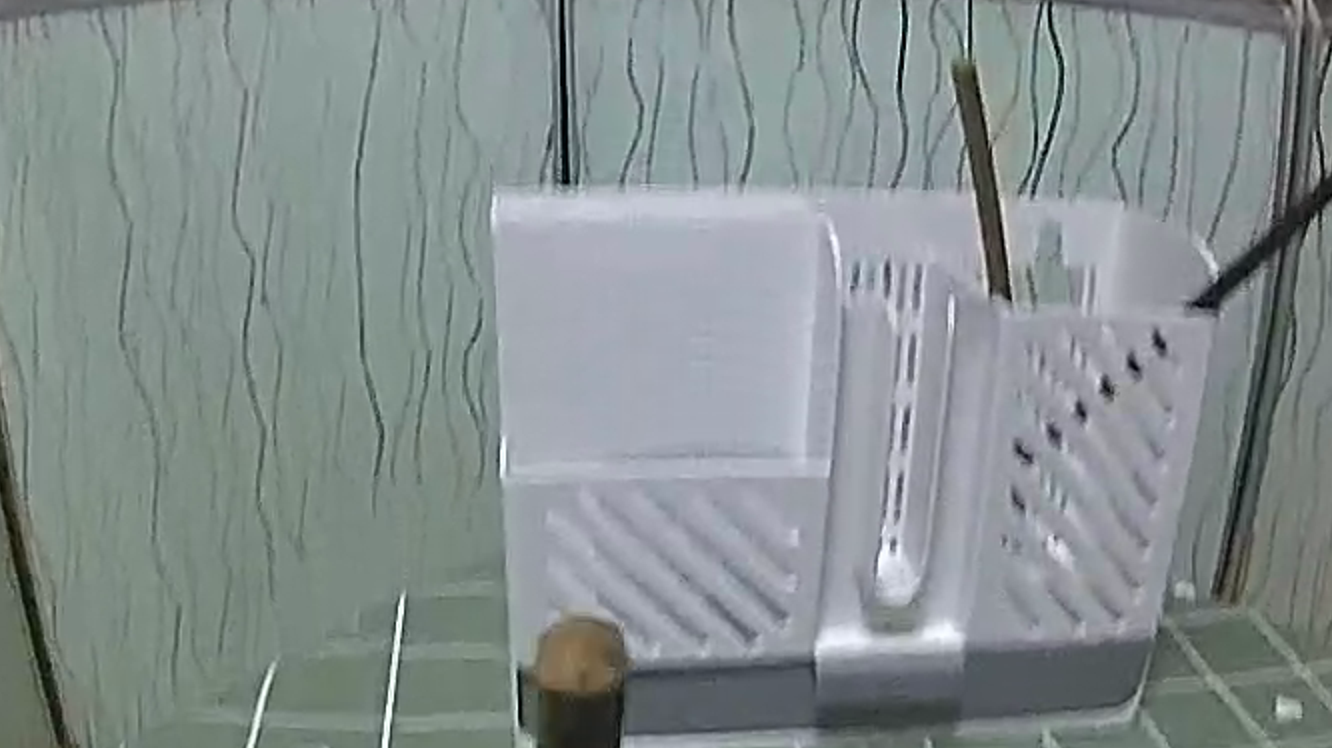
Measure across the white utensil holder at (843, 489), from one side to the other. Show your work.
Real span ~ 19.0 cm
Edges: (853, 192), (860, 722)
Span in the image = sqrt((860 - 853)**2 + (722 - 192)**2) = 530 px
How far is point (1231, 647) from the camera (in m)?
0.489
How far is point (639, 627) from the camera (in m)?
0.404
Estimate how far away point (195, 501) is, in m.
0.884
